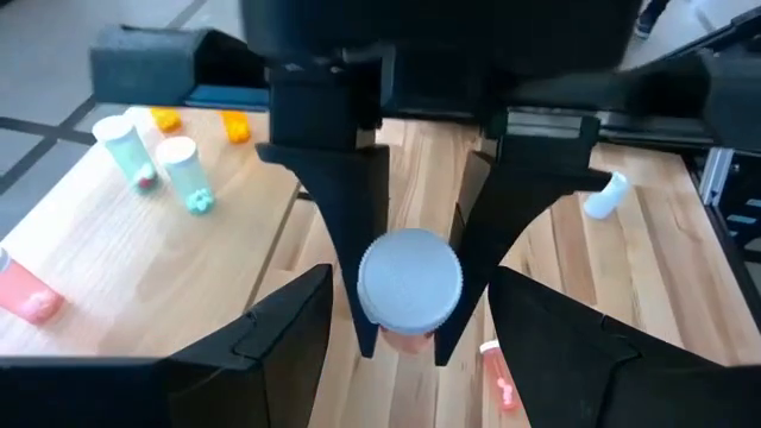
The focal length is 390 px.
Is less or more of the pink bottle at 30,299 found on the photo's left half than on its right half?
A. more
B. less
A

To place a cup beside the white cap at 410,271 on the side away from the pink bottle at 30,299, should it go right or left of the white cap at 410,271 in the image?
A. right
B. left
A

